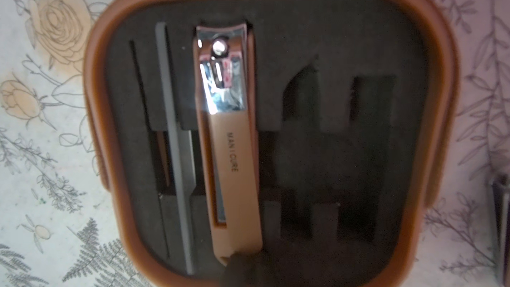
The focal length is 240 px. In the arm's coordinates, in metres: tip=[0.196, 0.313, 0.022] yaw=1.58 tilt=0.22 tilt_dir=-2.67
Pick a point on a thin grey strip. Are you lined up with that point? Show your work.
Thin grey strip: pixel (179, 137)
Going straight down, the gripper lands at: (249, 269)
Offset right in the picture ~ -0.025 m
Offset up in the picture ~ 0.050 m
Picture right, in the arm's axes = (cos(yaw), sin(yaw)) = (cos(1.58), sin(1.58)) = (-0.009, 1.000)
Picture up, in the arm's axes = (-sin(yaw), cos(yaw)) = (-1.000, -0.009)
Move = offset right * picture right + offset up * picture up = -0.025 * (-0.009, 1.000) + 0.050 * (-1.000, -0.009) = (-0.050, -0.025) m
Target = tip + move = (0.196, 0.313) + (-0.050, -0.025) = (0.146, 0.288) m
Length of the move = sqrt((-0.050)**2 + (-0.025)**2) = 0.056 m
Lined up (within 0.02 m)? 0.056 >= 0.02, so no
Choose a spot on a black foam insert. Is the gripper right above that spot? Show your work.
Black foam insert: pixel (341, 70)
Going straight down, the gripper lands at: (249, 269)
Offset right in the picture ~ 0.027 m
Offset up in the picture ~ 0.072 m
Picture right, in the arm's axes = (cos(yaw), sin(yaw)) = (cos(1.58), sin(1.58)) = (-0.009, 1.000)
Picture up, in the arm's axes = (-sin(yaw), cos(yaw)) = (-1.000, -0.009)
Move = offset right * picture right + offset up * picture up = 0.027 * (-0.009, 1.000) + 0.072 * (-1.000, -0.009) = (-0.072, 0.026) m
Target = tip + move = (0.196, 0.313) + (-0.072, 0.026) = (0.124, 0.339) m
Length of the move = sqrt((-0.072)**2 + 0.026**2) = 0.077 m
Lined up (within 0.02 m)? 0.077 >= 0.02, so no
